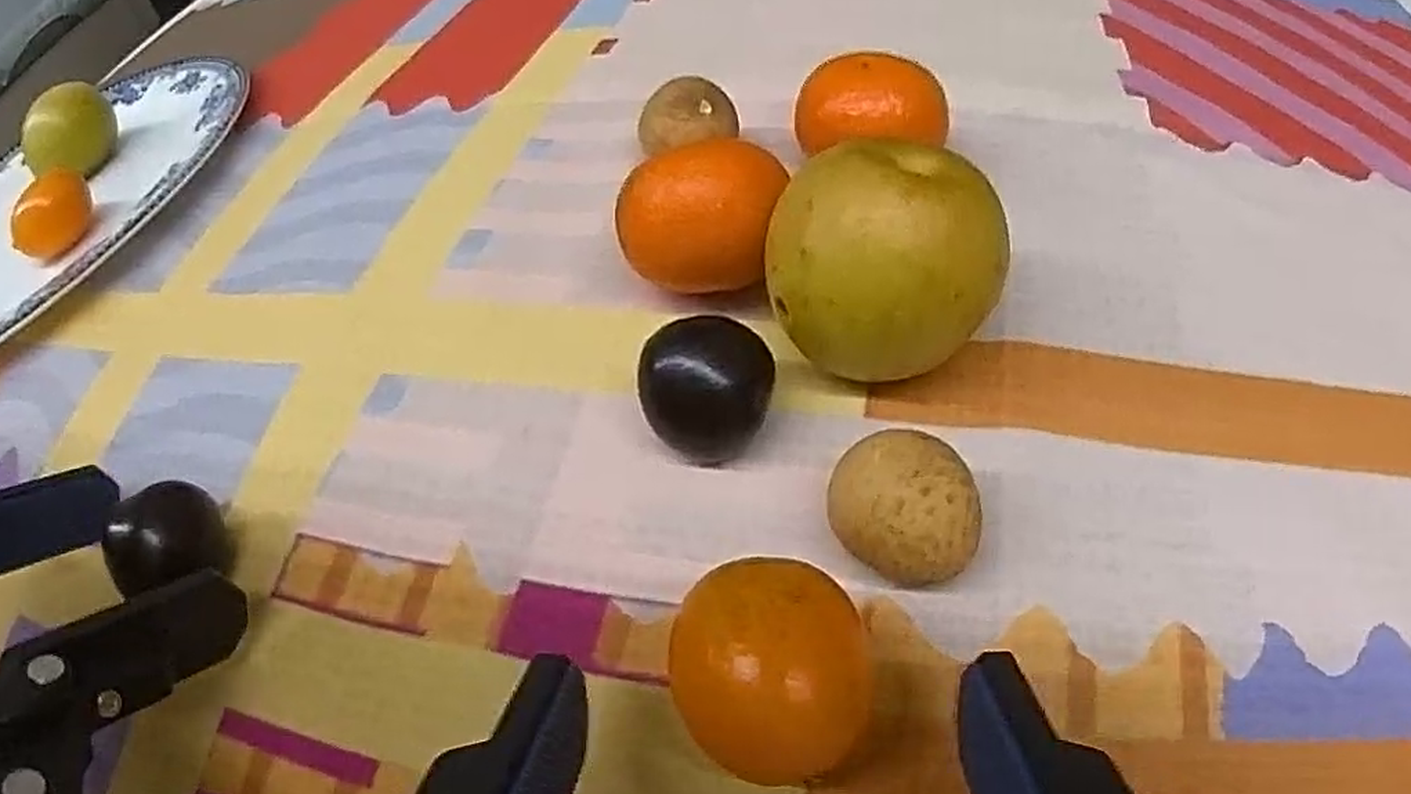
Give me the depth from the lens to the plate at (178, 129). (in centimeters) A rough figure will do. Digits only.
28
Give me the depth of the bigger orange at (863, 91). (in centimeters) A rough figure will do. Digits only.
20
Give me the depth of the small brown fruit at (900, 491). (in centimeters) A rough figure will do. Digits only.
14
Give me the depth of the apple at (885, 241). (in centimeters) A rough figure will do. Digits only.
15
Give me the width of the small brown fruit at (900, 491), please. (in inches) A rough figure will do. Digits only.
1
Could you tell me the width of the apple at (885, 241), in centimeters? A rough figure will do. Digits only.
5
